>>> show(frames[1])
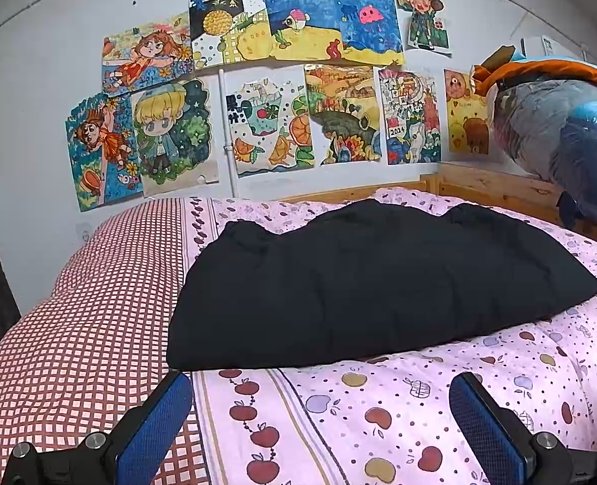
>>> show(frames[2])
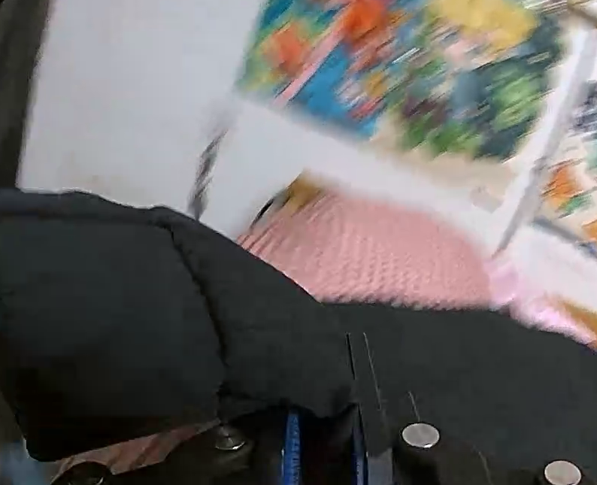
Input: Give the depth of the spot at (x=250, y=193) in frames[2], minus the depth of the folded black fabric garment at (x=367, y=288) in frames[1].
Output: 0.561 m.
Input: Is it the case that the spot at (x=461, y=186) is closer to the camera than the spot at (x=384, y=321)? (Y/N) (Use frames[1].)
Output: N.
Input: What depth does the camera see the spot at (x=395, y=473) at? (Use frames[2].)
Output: About 0.071 m.
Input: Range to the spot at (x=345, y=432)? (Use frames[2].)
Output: About 0.084 m.
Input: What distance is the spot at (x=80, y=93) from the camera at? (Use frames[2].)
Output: About 0.834 m.
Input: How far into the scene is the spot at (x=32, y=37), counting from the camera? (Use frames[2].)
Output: About 0.815 m.
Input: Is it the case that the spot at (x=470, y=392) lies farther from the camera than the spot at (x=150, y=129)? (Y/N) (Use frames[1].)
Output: N.
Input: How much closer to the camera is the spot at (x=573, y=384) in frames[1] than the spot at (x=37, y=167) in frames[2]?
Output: 0.739 m.
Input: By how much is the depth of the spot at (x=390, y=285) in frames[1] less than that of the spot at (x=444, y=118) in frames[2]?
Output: 0.446 m.
